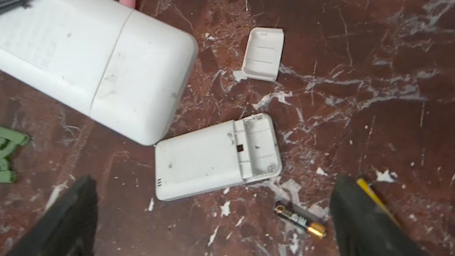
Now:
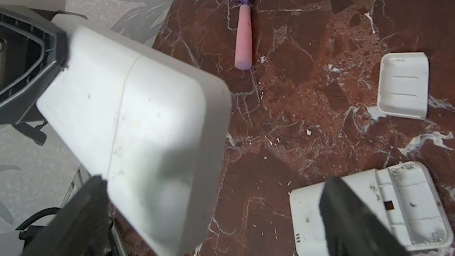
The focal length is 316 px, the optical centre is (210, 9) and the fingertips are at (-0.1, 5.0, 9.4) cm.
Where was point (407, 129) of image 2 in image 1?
[261, 89]
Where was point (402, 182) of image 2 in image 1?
[252, 130]
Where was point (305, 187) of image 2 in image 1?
[171, 138]
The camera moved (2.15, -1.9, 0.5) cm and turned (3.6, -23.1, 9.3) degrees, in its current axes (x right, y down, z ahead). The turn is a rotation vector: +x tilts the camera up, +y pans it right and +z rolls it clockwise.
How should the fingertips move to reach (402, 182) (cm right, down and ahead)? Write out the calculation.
Same point in image 1: (252, 130)
Lens distortion: small
Corrected for the turn = (252, 130) rotated by (-3.6, 23.1, -9.3) degrees = (427, 155)
Parallax in y = 155 - 182 = -27 px
Pixels from centre = 155 - 9 = 146 px
Depth = (focal length · move down - pixels from centre · move ahead) / parallax = (316 · (-1.9) - 146 · 0.5) / (-27) = (-600.4 - 73) / (-27) = -673.4 / (-27) = 24.9 cm
Right of the camera ≈ 15.3 cm
Down from the camera ≈ 12.8 cm
From the fingertips = (right, down, depth) - fingertips = (15.3, 12.8, 24.9) - (-0.1, 5.0, 9.4) = (15.4, 7.8, 15.5) cm
Would closing now pinch that exact spot? no
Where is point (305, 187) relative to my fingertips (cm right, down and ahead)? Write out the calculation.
Same point in image 1: (171, 138)
Lens distortion: small, but non-square pixels can throw off triangulation
Depth ≈ 31.0 cm
Right of the camera ≈ 9.4 cm
Down from the camera ≈ 16.3 cm
From the fingertips = (right, down, depth) - fingertips = (9.4, 16.3, 31.0) - (-0.1, 5.0, 9.4) = (9.5, 11.3, 21.6) cm
Would closing now pinch that exact spot? no
